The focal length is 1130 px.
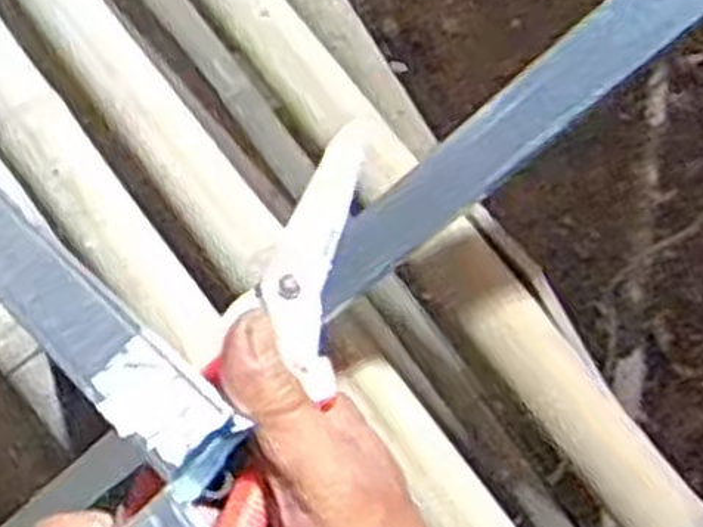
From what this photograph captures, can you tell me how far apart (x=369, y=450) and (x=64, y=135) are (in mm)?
531

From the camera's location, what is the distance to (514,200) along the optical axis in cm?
246.5

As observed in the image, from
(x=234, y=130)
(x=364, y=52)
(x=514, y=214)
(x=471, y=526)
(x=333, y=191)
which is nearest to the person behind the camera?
(x=333, y=191)

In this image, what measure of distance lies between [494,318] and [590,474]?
124 mm

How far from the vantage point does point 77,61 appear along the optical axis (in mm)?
844

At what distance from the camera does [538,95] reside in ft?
1.96

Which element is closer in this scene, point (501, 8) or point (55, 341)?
point (55, 341)

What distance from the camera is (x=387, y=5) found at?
2.67 m

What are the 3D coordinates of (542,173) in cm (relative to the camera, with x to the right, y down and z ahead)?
(41.4, -19.5, 243.3)

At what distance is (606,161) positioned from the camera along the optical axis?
2452mm

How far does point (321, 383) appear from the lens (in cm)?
37.4

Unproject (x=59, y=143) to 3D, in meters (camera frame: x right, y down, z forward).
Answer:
(-0.212, -0.087, 0.822)

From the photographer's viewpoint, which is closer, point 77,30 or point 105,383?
point 105,383

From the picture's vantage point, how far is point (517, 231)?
8.177ft

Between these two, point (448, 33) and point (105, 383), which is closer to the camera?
point (105, 383)

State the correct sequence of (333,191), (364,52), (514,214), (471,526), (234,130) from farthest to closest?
(514,214)
(364,52)
(234,130)
(471,526)
(333,191)

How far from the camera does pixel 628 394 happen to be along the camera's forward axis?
2504 millimetres

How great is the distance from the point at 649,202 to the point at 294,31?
1.77 metres

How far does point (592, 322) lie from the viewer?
8.110 ft

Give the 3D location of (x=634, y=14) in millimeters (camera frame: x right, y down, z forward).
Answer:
(141, -125, 559)

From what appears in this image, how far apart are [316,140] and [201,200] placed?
9.8cm

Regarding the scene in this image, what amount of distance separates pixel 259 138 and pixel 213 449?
51.7cm

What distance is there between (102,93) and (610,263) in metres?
1.80
